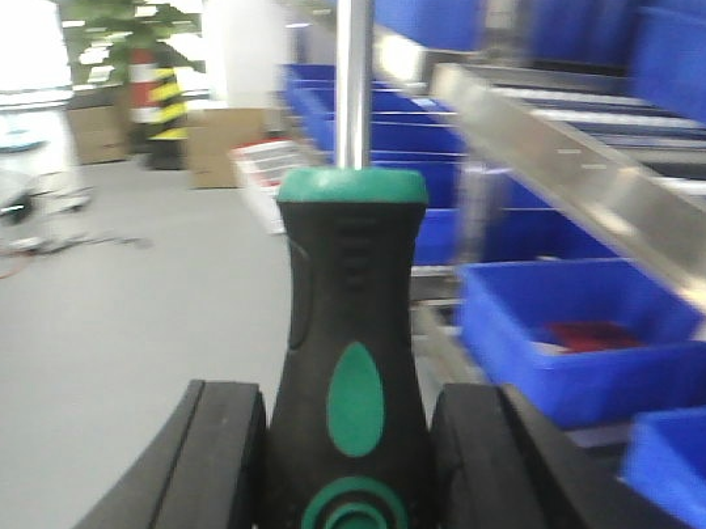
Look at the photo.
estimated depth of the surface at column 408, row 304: 0.119 m
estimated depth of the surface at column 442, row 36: 1.348 m
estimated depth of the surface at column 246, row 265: 2.381 m
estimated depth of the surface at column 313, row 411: 0.104 m
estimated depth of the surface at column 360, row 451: 0.102 m
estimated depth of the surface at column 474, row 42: 1.343 m
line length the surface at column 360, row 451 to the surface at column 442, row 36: 1.357 m
